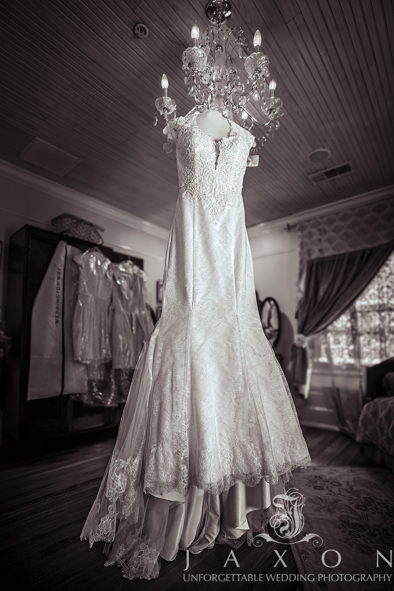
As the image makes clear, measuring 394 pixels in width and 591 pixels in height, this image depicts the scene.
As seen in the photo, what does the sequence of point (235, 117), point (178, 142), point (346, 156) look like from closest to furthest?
1. point (178, 142)
2. point (235, 117)
3. point (346, 156)

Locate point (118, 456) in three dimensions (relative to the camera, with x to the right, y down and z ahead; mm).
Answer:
(-337, 688, 1383)

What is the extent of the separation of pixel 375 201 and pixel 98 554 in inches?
169

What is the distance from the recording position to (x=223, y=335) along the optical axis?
153 cm

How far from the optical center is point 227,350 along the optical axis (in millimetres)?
1501

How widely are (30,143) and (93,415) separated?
2.68 metres

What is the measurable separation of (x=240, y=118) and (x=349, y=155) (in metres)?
1.26

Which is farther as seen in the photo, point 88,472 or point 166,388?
point 88,472

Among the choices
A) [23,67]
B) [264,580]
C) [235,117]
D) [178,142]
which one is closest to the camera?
[264,580]

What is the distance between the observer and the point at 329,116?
8.79ft

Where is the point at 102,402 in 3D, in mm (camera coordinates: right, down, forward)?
(-964, 1090, 3283)

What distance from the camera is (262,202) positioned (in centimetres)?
423

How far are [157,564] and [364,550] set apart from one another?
3.10 ft

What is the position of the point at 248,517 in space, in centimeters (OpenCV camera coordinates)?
(25, 107, 156)

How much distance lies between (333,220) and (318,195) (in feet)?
1.51

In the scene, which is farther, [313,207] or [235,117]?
[313,207]

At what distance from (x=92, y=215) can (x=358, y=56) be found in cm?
318

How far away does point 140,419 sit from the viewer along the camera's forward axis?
140cm

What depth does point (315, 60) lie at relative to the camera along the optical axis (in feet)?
7.19

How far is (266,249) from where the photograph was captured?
4.88 meters

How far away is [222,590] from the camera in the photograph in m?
1.18

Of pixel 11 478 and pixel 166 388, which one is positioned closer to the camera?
pixel 166 388

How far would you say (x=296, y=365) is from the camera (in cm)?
416
